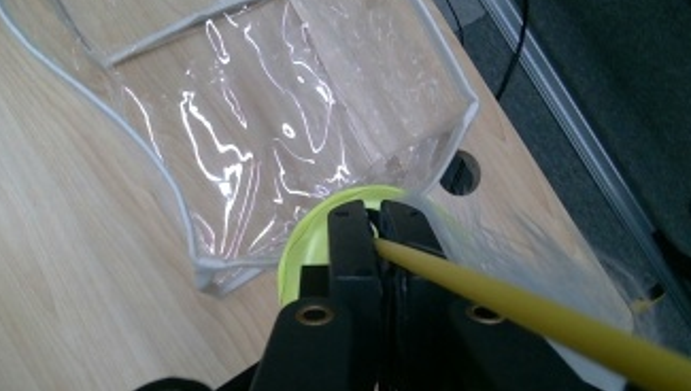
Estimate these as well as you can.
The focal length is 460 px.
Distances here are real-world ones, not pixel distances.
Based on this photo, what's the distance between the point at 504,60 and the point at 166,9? About 104.8 centimeters.
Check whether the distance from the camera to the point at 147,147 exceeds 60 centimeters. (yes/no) no
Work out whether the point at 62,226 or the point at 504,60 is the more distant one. I think the point at 504,60.
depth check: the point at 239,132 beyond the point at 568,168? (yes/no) no
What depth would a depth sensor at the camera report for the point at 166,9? 44.9 centimeters, roughly.
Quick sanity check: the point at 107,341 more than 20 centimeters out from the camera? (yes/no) yes
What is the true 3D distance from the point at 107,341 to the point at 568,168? That's roughly 121.2 centimeters.
